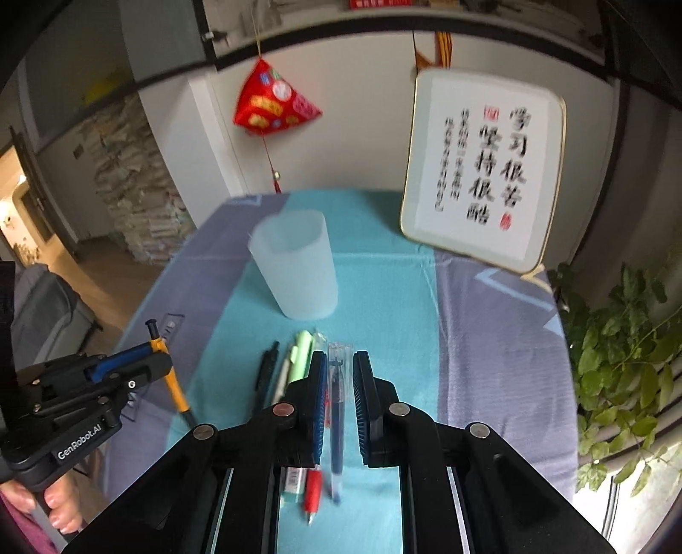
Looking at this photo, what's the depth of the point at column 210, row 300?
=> 324 millimetres
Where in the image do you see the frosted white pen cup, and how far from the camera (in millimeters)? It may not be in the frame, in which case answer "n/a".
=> column 294, row 267, 221 millimetres
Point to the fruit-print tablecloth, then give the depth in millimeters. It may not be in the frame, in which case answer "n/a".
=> n/a
